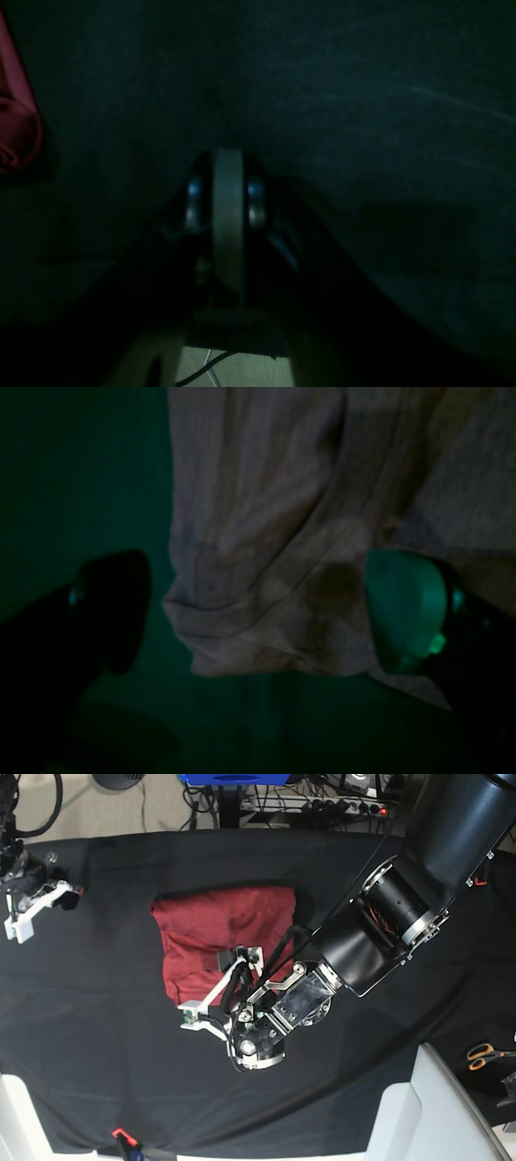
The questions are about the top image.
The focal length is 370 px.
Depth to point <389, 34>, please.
about 13.8 centimetres

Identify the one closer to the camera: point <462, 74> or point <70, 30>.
point <462, 74>

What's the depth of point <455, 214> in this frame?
about 14.5 centimetres

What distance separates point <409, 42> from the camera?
about 13.7 centimetres

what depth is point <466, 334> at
about 15.3 centimetres

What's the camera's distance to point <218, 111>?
about 16.1 centimetres

